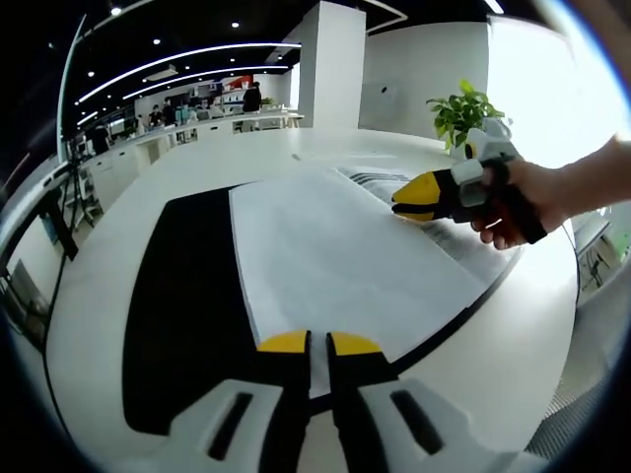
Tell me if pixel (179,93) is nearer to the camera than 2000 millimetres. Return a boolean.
false

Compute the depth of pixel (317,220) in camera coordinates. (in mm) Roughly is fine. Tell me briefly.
It's about 226 millimetres away.

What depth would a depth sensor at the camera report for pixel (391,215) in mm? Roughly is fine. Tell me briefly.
Somewhere near 232 millimetres.

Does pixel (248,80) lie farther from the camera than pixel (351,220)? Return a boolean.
true

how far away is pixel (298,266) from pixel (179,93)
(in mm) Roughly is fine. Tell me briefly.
Looks like 6755 millimetres.

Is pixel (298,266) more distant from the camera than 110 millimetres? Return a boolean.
true

